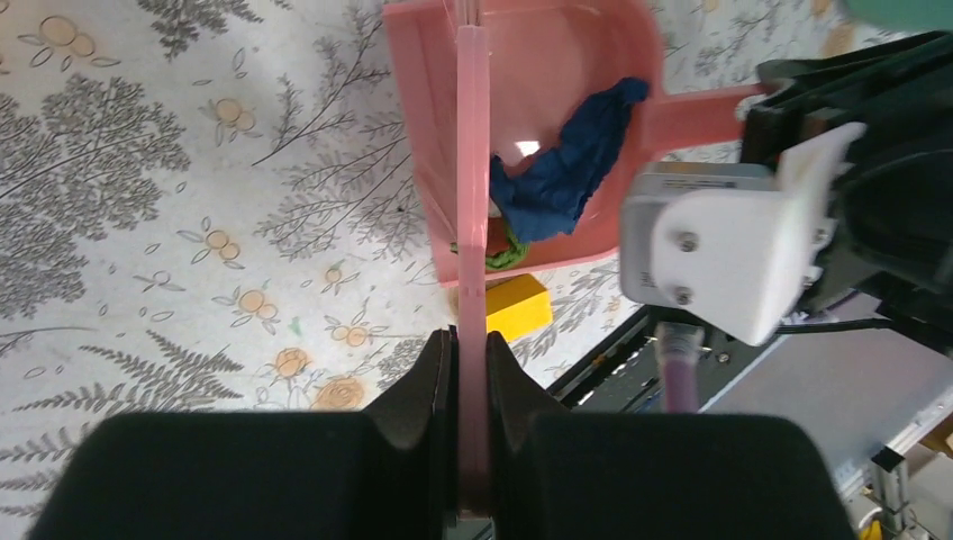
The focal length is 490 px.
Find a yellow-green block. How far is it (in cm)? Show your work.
Pixel: (517, 298)
Endpoints: (504, 282), (528, 333)
Size in the image = sqrt((528 - 504)^2 + (333 - 282)^2) = 56 px
Physical size: about 3.4 cm
Depth = focal length * physical size / size in the image = 490 * 3.4 / 56 = 29.8 cm
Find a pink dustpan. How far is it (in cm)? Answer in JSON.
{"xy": [566, 44], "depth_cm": 25.0}
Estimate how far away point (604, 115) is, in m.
0.250
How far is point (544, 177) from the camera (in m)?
0.257
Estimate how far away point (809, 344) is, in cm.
47.4
